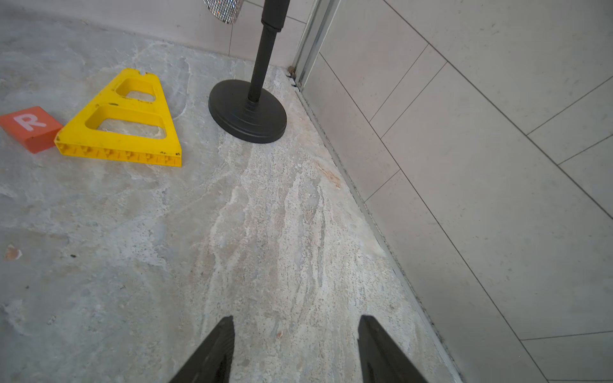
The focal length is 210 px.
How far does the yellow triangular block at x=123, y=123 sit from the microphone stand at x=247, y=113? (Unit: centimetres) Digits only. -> 15.4
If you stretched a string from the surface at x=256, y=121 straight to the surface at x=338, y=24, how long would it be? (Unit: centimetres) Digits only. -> 27.0
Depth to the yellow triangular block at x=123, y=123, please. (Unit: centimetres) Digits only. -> 24.6
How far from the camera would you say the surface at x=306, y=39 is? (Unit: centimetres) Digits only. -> 48.4
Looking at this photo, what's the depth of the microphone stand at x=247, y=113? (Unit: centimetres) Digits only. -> 32.9
